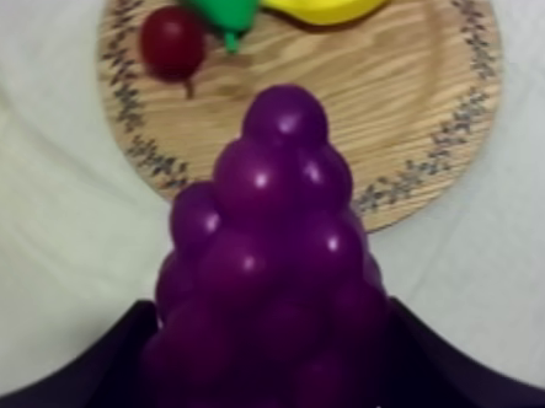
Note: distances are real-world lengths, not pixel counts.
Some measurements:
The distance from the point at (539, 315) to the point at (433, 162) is 6.0 inches.
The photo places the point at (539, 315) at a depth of 13.0 inches.
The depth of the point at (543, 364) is 12.9 inches.
